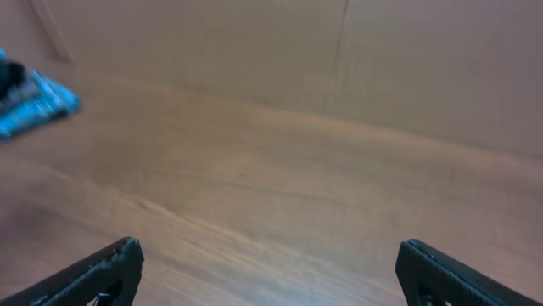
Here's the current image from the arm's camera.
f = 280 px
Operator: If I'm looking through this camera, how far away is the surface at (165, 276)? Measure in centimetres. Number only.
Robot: 37.4
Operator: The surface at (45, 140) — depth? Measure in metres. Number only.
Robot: 0.594
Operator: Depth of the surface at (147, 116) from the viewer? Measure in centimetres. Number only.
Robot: 66.7
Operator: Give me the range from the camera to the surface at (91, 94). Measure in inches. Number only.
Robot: 29.3
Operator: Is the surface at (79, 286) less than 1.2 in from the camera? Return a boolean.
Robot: False
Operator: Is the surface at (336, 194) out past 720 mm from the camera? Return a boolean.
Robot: False
